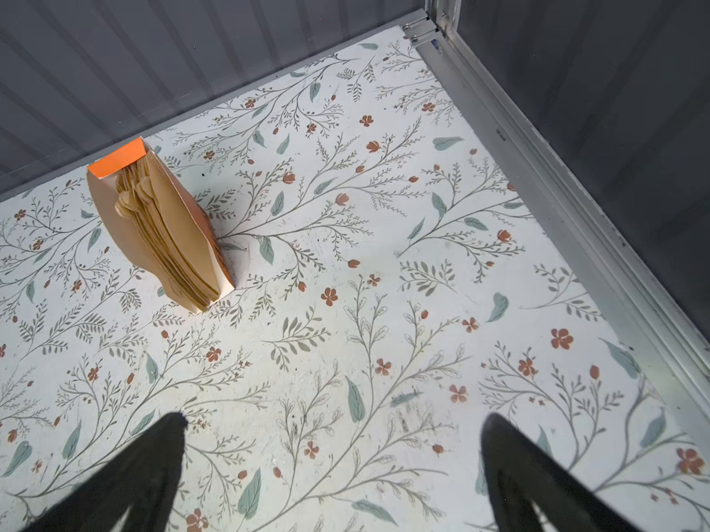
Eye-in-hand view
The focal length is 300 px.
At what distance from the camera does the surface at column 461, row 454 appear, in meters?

Around 0.237 m.

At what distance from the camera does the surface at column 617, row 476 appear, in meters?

Around 0.222 m.

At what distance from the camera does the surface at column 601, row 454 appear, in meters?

Around 0.227 m.

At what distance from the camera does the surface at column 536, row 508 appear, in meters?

Around 0.085 m.

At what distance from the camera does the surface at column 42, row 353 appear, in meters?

Around 0.315 m.

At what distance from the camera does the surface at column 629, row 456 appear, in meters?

Around 0.225 m.

